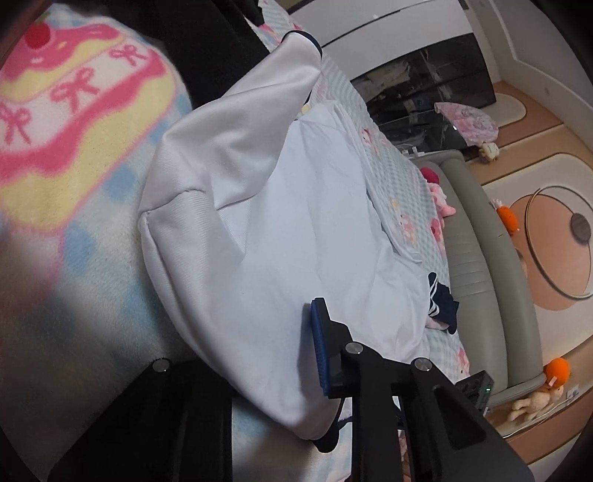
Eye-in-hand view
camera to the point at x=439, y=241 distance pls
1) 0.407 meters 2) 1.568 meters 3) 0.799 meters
3)
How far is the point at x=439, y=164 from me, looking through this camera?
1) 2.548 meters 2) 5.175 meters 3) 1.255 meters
3)
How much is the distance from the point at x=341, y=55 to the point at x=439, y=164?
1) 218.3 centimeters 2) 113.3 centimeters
2)
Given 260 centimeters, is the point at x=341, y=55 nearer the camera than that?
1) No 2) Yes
2)
